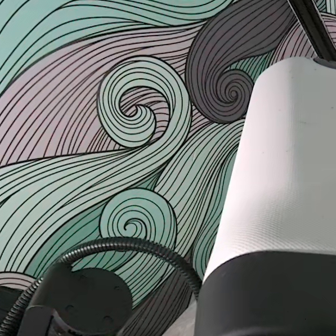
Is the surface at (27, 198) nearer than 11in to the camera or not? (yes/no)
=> No
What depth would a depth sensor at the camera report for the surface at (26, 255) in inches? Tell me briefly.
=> It's roughly 28.4in from the lens.
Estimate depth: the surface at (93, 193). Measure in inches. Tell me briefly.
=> That's 28.9in.
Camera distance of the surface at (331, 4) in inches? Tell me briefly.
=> 27.4in.
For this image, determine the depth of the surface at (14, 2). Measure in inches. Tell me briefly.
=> Around 25.0in.
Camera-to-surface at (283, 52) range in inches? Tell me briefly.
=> Roughly 31.1in.
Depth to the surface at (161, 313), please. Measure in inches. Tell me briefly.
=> 32.0in or so.
